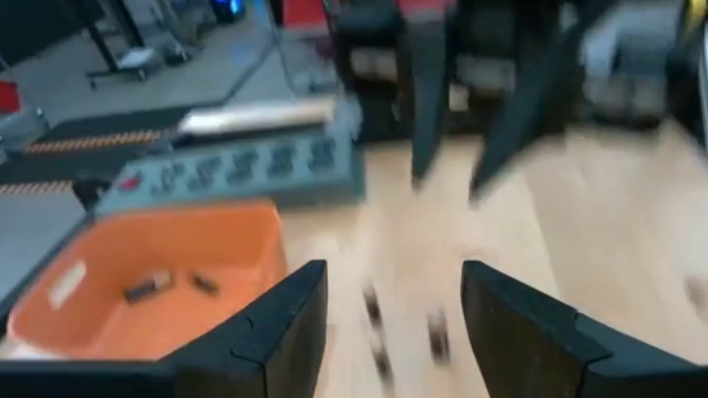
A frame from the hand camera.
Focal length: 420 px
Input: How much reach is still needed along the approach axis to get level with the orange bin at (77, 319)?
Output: 218 mm
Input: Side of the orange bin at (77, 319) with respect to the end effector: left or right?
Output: left
